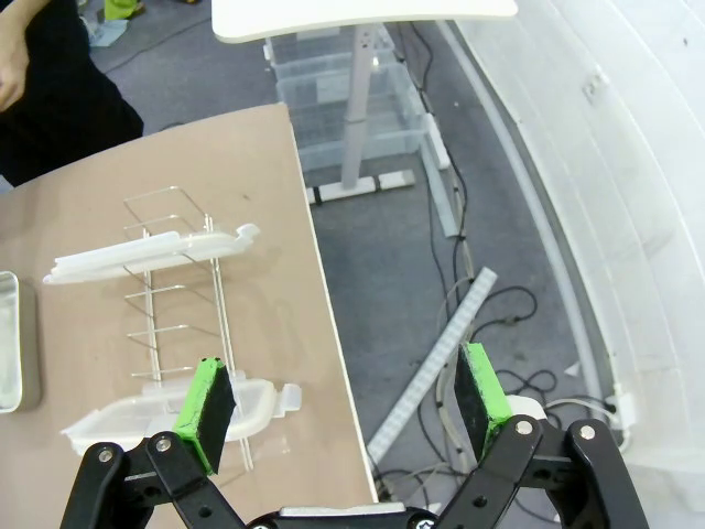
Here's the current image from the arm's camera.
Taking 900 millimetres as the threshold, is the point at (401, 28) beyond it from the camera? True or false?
True
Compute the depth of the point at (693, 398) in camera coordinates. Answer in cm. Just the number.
82.7
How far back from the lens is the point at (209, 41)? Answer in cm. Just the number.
188.8
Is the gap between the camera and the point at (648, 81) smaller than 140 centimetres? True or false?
True
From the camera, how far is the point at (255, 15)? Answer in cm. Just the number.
58.7
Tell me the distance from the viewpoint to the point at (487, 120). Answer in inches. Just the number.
69.2
